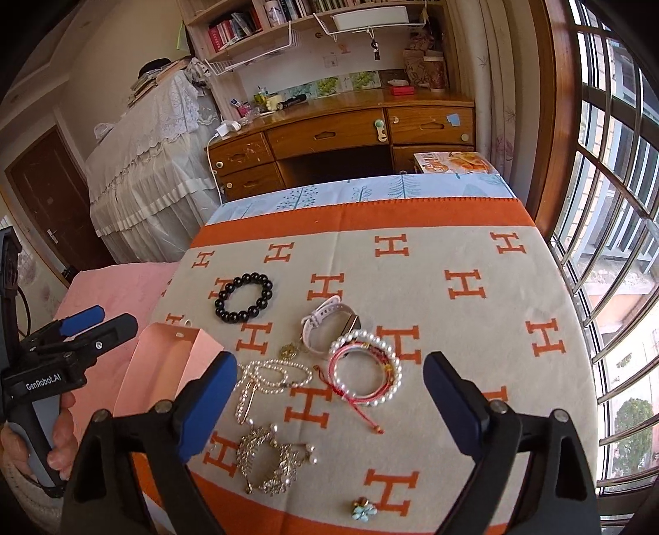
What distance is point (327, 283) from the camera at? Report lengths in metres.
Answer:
about 0.33m
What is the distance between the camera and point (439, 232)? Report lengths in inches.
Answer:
about 13in
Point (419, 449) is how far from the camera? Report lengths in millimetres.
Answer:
about 176mm
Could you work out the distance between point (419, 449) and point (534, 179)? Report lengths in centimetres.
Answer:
about 86cm
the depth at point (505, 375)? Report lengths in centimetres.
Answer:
about 19cm
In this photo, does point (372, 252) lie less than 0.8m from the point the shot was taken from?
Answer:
yes
